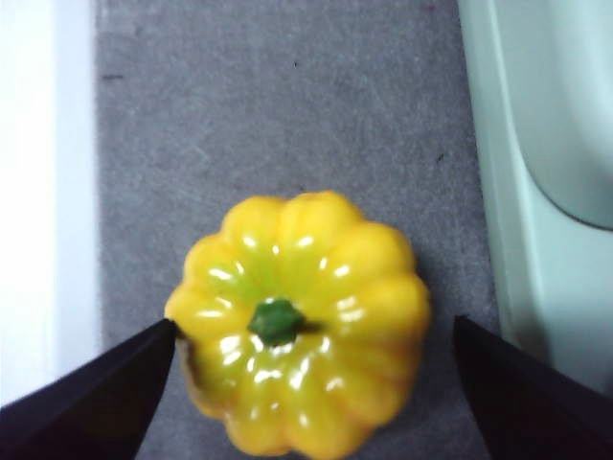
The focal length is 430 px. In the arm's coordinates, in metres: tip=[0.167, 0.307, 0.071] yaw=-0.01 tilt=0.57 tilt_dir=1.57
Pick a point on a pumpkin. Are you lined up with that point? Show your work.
Pumpkin: pixel (300, 321)
Going straight down, the gripper lands at: (317, 332)
Gap right in the picture: about -0.005 m
Gap up in the picture: about 0.003 m
Picture right, in the arm's axes = (cos(yaw), sin(yaw)) = (cos(-0.01), sin(-0.01)) = (1.000, -0.010)
Picture up, in the arm's axes = (-sin(yaw), cos(yaw)) = (0.010, 1.000)
Move = gap right * picture right + gap up * picture up = -0.005 * (1.000, -0.010) + 0.003 * (0.010, 1.000) = (-0.005, 0.003) m
Goal = tip + move = (0.167, 0.307) + (-0.005, 0.003) = (0.162, 0.310) m
Distance to move = sqrt((-0.005)^2 + 0.003^2) = 0.006 m
Lined up (within 0.02 m)? 0.006 < 0.02, so yes
